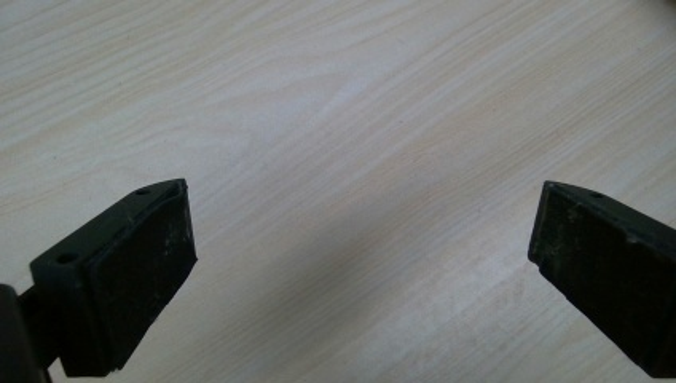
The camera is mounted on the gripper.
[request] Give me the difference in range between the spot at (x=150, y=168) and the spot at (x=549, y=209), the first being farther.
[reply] Approx. 80 mm
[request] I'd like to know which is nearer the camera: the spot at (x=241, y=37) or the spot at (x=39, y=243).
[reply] The spot at (x=39, y=243)
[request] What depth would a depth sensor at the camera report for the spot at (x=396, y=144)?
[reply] Approx. 181 mm
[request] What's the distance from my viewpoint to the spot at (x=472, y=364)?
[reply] Approx. 158 mm
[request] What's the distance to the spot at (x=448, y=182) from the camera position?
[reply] Approx. 178 mm
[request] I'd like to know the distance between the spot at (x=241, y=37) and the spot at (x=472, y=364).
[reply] Approx. 203 mm
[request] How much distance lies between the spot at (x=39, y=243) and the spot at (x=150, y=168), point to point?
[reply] Approx. 58 mm
